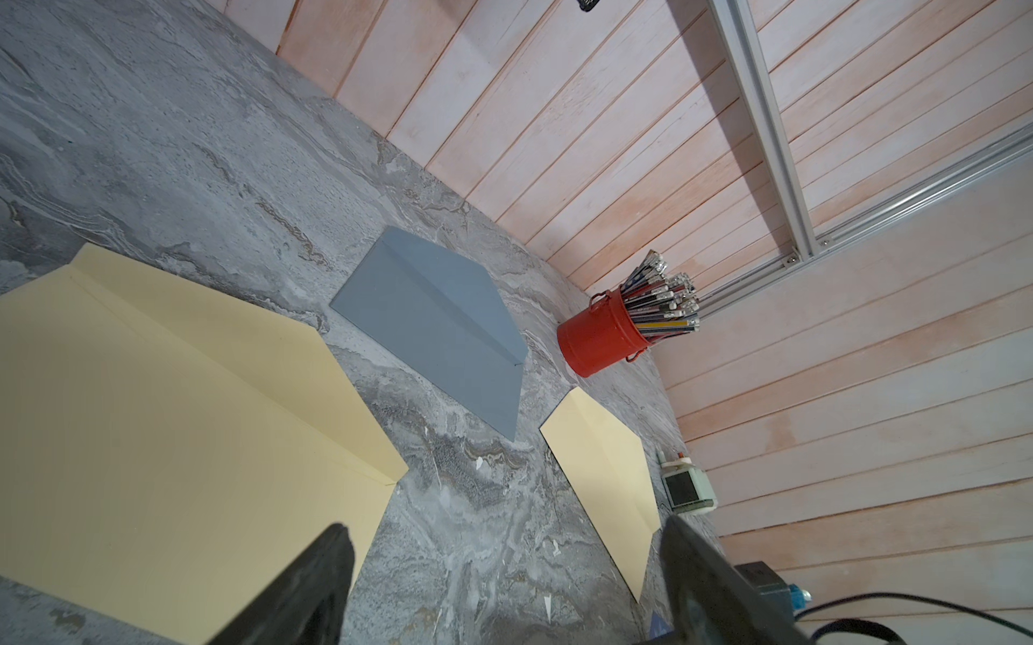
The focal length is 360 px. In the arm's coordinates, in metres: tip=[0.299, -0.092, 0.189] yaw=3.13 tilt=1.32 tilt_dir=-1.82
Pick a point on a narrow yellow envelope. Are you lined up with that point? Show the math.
Narrow yellow envelope: at (195, 442)
Spot straight below the gripper: (272, 612)
Gap right in the image ≈ -0.068 m
Gap up in the image ≈ 0.064 m
Image right, in the arm's axes = (cos(yaw), sin(yaw)) = (cos(3.13), sin(3.13)) = (-1.000, 0.012)
Image up, in the arm's axes = (-sin(yaw), cos(yaw)) = (-0.012, -1.000)
Move = gap right × image right + gap up × image up = -0.068 × (-1.000, 0.012) + 0.064 × (-0.012, -1.000) = (0.067, -0.065) m
Target = tip + move = (0.299, -0.092) + (0.067, -0.065) = (0.366, -0.157) m
Length of the move = √(0.067² + (-0.065)²) = 0.093 m
Lined up (within 0.02 m)? 0.093 ≥ 0.02, so no
